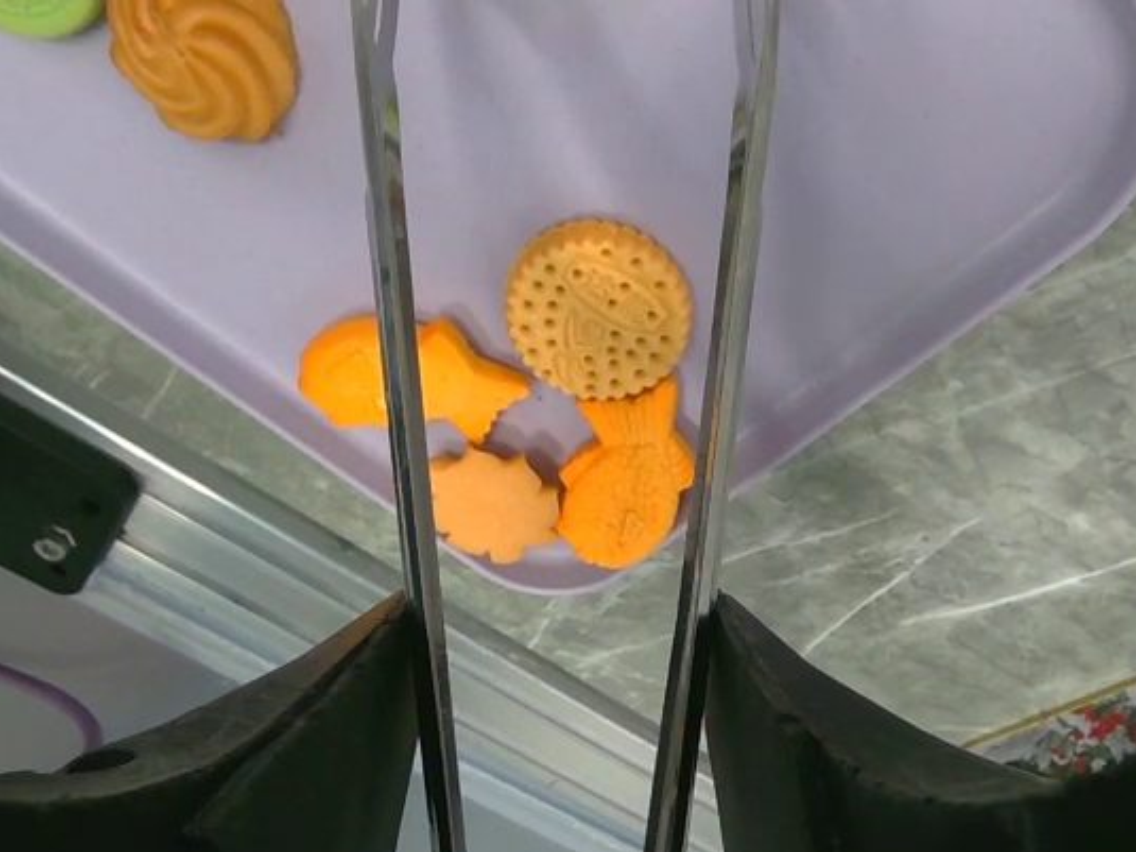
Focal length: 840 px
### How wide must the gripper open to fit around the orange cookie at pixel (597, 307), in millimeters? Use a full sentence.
From the image, the width of the orange cookie at pixel (597, 307) is estimated at 47mm.

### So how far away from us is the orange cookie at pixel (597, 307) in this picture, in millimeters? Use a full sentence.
By my estimate, the orange cookie at pixel (597, 307) is 211mm from the camera.

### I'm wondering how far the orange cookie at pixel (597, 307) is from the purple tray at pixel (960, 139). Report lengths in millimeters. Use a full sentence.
As the crow flies, the purple tray at pixel (960, 139) to the orange cookie at pixel (597, 307) is 92mm.

